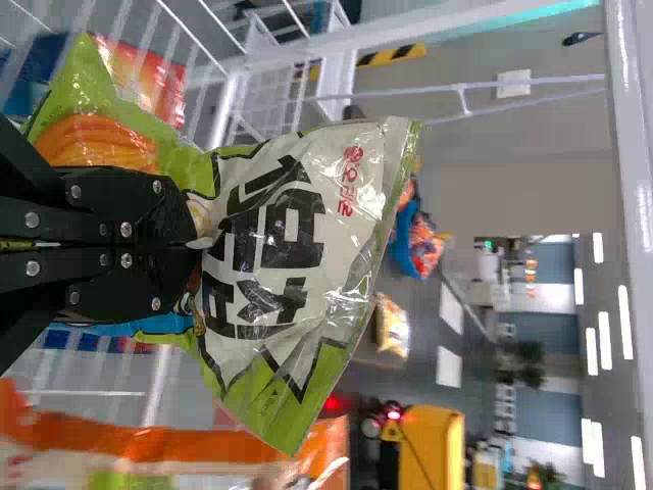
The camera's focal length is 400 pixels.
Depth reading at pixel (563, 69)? Looks like 150.0 cm.
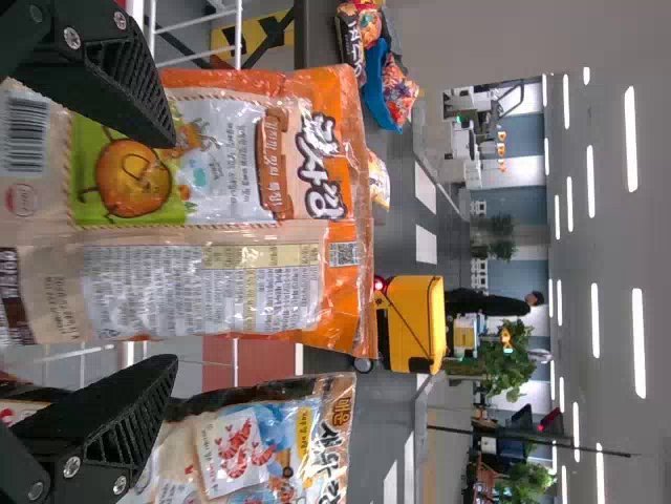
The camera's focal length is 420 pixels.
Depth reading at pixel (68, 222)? Looks like 18.2 cm.
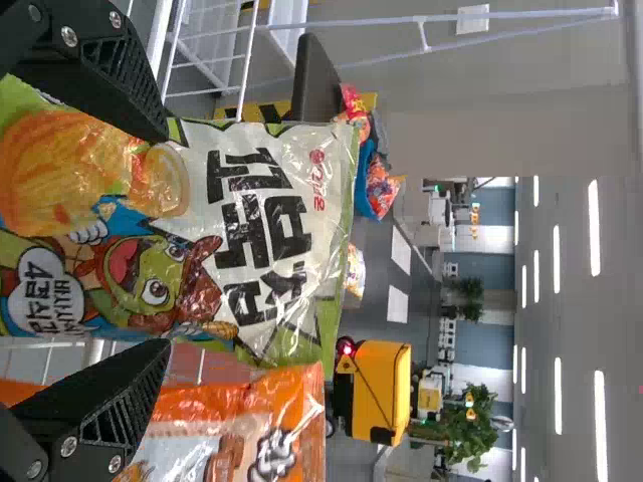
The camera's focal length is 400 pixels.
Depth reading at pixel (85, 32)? Looks like 10.2 cm.
